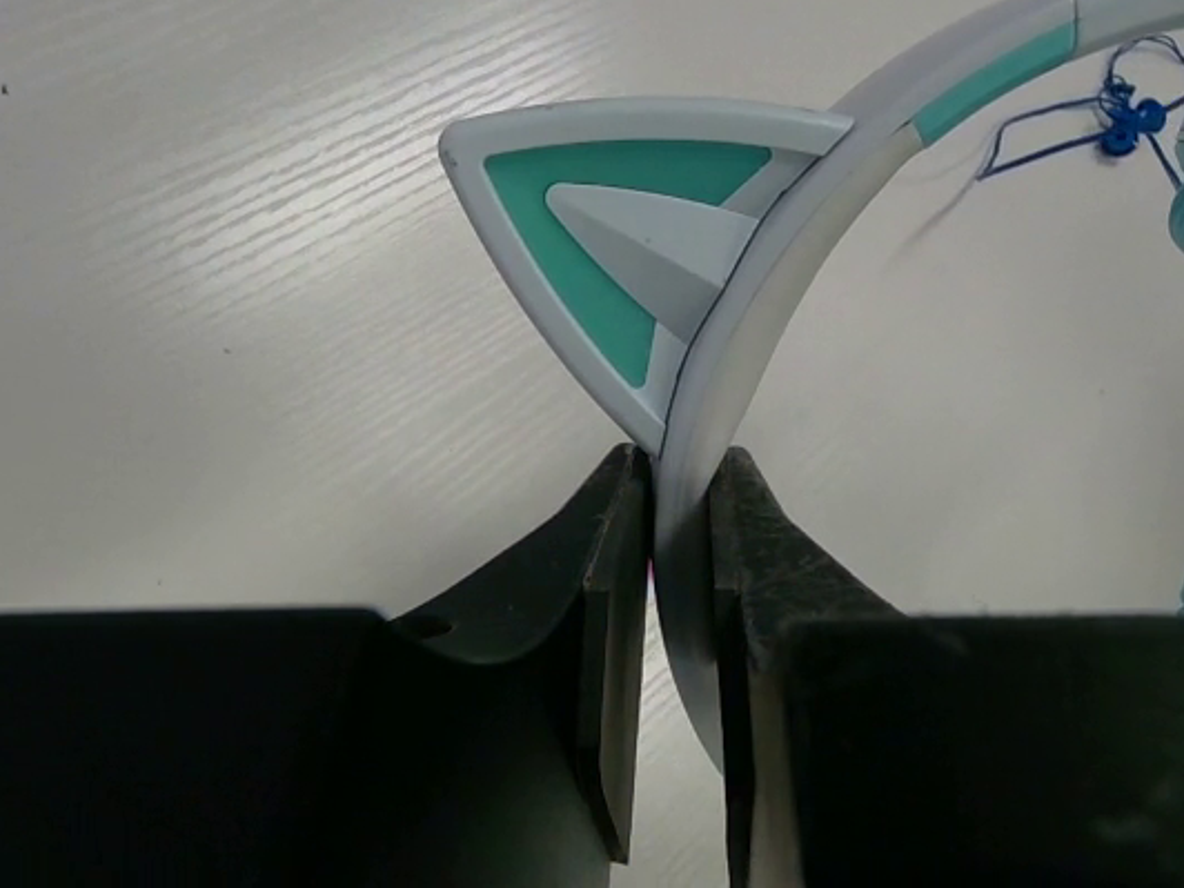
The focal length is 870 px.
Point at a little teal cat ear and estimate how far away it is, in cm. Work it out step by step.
Position in the image: (602, 239)
Edge pixels: (470, 119), (728, 273)
Size in the image = √((728 - 470)² + (273 - 119)²) = 300 px
Physical size ≈ 3.8 cm
Distance from the camera = focal length · physical size / size in the image = 870 · 3.8 / 300 = 11.0 cm
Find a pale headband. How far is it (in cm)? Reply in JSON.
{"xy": [782, 263], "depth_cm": 11.3}
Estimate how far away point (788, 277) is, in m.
0.114
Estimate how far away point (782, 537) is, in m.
0.101
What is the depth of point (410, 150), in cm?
27.5
